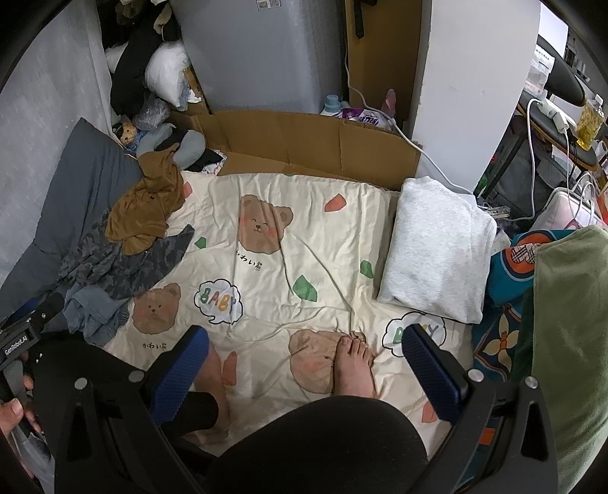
[request] depth from camera for the brown garment at (148, 205)
[reply] Looks like 695 mm.
[request] Estimate the true distance between the brown garment at (148, 205) and pixel (190, 91).
[reply] About 463 mm apart.
[request] Pixel (339, 83) is how far from pixel (478, 151)?
[reply] It comes to 602 mm.
[request] I'm trying to tell which is farther from the camera, pixel (426, 133) or pixel (190, 91).
[reply] Farther: pixel (190, 91)
[request] How far are pixel (107, 308) and pixel (426, 133) from each other?
[reply] I get 1065 mm.
[request] Less than 2000 mm from the camera: is that where pixel (339, 83) is? Return a boolean.
[reply] True
[request] What's the additional depth of pixel (478, 151) compared with pixel (163, 404)?
[reply] Pixel (478, 151) is 377 mm farther back.
